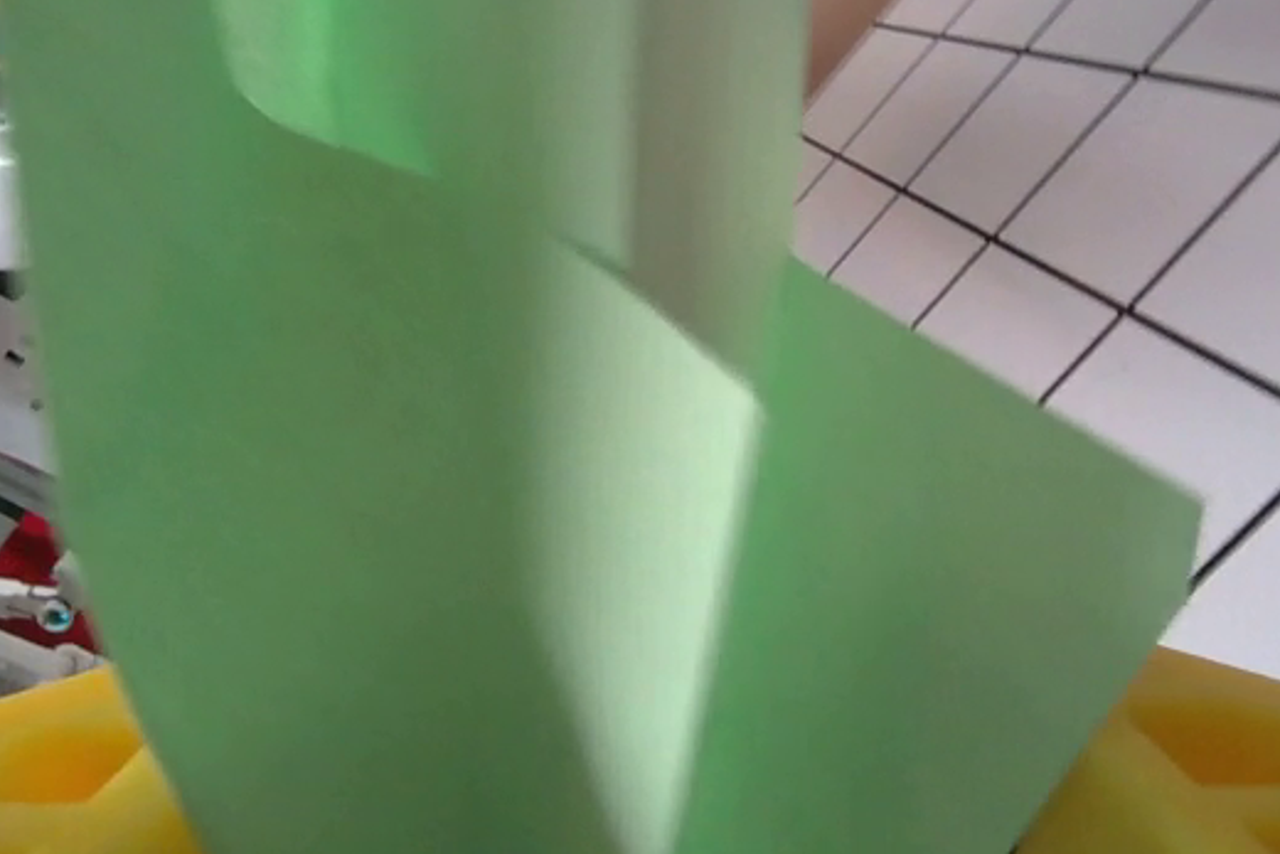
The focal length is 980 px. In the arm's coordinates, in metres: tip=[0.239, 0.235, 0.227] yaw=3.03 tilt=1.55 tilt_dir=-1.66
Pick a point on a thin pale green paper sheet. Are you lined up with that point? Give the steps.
Thin pale green paper sheet: at (481, 586)
Going straight down, the gripper lands: below the image
Error right in the image ≈ 0.014 m
Error up in the image ≈ -0.020 m (as if seen from straight overhead; perspective puts the point's pixel above the landing spot)
Image right, in the arm's axes = (cos(yaw), sin(yaw)) = (cos(3.03), sin(3.03)) = (-0.994, 0.111)
Image up, in the arm's axes = (-sin(yaw), cos(yaw)) = (-0.111, -0.994)
Move = error right × image right + error up × image up = 0.014 × (-0.994, 0.111) + (-0.020) × (-0.111, -0.994) = (-0.012, 0.021) m
New position = tip + move = (0.239, 0.235) + (-0.012, 0.021) = (0.227, 0.256) m
Length of the move = √((-0.012)² + 0.021²) = 0.024 m
Lined up (within 0.02 m)? 0.024 ≥ 0.02, so no
